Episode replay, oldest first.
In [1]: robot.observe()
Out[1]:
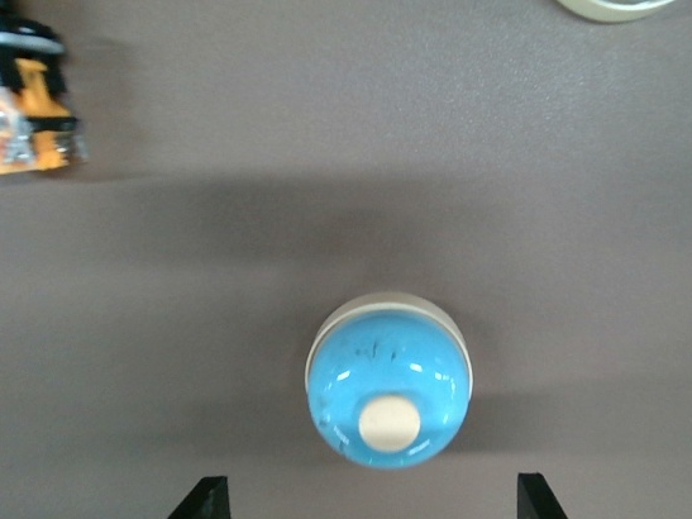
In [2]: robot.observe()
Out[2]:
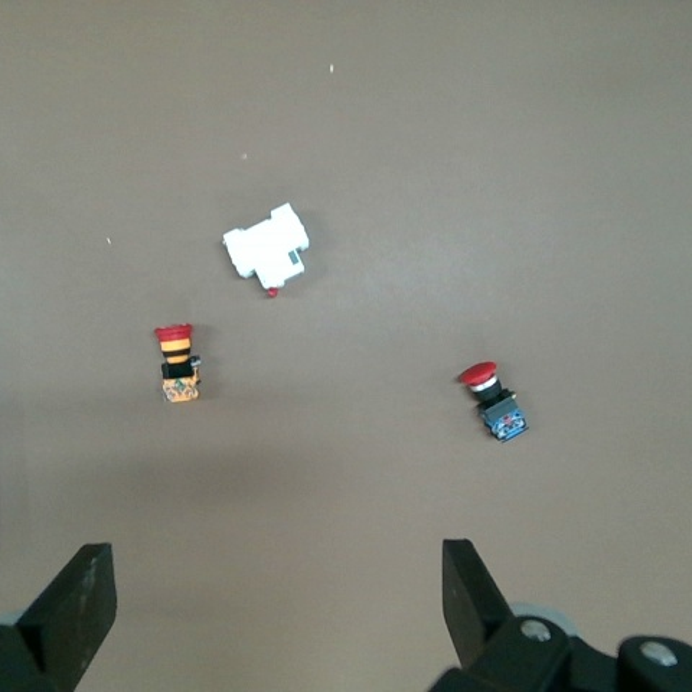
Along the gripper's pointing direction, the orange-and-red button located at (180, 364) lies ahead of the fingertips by 0.405 m.
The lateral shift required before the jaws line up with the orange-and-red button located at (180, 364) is 0.121 m to the left.
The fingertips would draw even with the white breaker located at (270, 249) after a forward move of 0.401 m.
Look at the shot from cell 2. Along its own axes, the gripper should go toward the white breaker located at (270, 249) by 0.029 m to the left and 0.112 m up.
